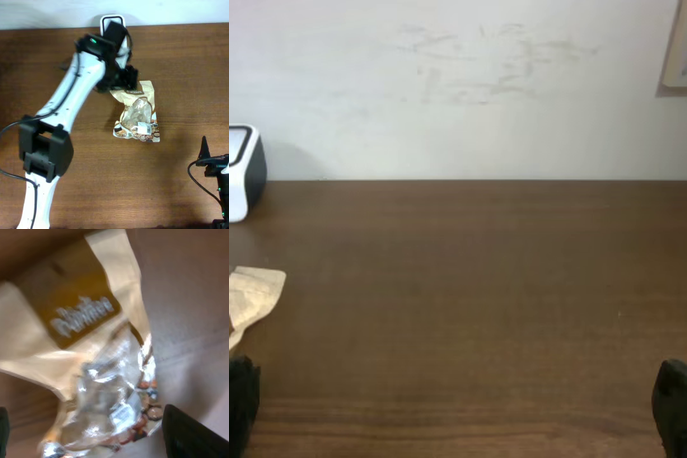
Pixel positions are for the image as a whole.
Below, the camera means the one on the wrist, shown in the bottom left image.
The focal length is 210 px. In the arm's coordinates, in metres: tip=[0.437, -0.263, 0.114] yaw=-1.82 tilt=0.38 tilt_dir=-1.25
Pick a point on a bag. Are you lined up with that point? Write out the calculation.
Bag: at (73, 324)
Going straight down, the gripper lands at: (55, 362)
Offset right in the image ≈ 0.015 m
Offset up in the image ≈ 0.030 m
Image right, in the arm's axes = (cos(yaw), sin(yaw)) = (cos(-1.82), sin(-1.82)) = (-0.247, -0.969)
Image up, in the arm's axes = (-sin(yaw), cos(yaw)) = (0.969, -0.247)
Move = offset right * image right + offset up * image up = 0.015 * (-0.247, -0.969) + 0.030 * (0.969, -0.247) = (0.025, -0.022) m
Target = tip + move = (0.437, -0.263) + (0.025, -0.022) = (0.462, -0.285) m
Distance to move = sqrt(0.025^2 + (-0.022)^2) = 0.033 m
Lined up (within 0.02 m)? 0.033 >= 0.02, so no
